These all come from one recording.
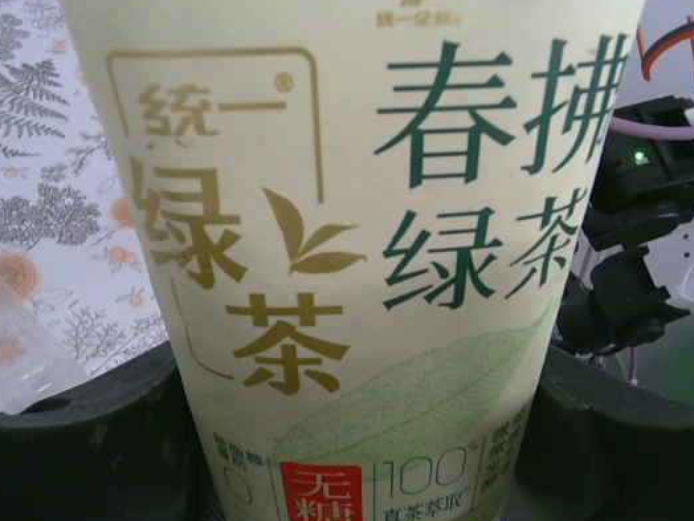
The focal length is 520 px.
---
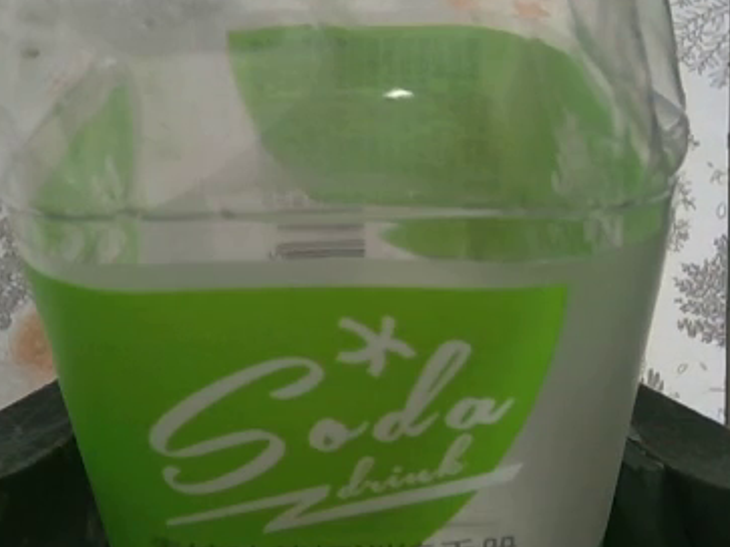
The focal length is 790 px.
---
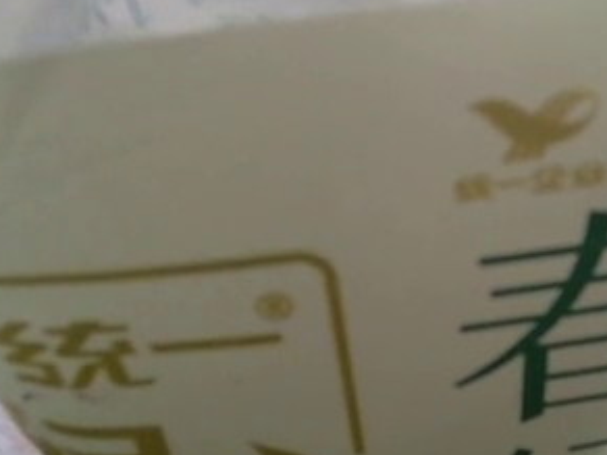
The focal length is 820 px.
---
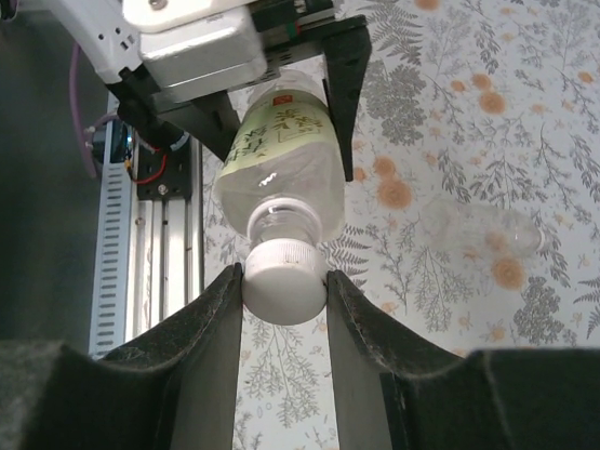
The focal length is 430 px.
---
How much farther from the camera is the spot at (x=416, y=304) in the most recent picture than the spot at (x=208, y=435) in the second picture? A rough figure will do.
46 cm

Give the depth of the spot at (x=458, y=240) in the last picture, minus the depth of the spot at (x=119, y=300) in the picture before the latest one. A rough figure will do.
50 cm

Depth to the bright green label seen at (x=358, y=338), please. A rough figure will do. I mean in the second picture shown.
6 cm

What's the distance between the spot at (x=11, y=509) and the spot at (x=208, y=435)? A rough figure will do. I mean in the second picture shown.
2 cm

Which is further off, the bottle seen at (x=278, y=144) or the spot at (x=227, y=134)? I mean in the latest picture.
the spot at (x=227, y=134)

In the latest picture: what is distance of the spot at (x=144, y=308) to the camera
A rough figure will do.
50 cm

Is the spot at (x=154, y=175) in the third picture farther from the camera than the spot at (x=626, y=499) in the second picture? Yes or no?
no

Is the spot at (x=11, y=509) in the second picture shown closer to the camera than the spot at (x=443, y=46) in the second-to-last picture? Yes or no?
no

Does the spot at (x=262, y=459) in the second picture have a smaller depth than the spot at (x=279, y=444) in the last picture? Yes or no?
yes

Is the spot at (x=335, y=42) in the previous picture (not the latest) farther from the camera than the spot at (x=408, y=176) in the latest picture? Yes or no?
no

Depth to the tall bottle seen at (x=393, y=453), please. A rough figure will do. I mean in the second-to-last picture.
6 cm

